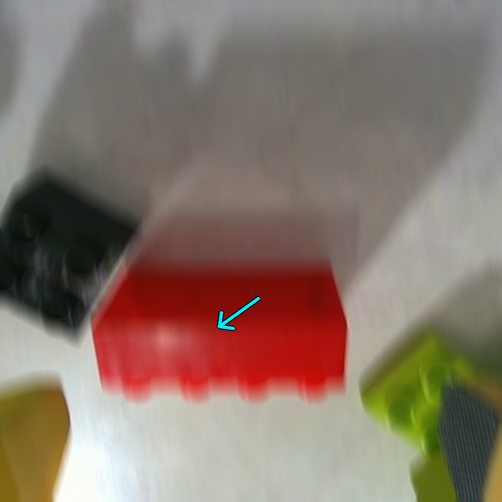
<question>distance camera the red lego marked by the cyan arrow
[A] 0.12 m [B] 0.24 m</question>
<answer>A</answer>
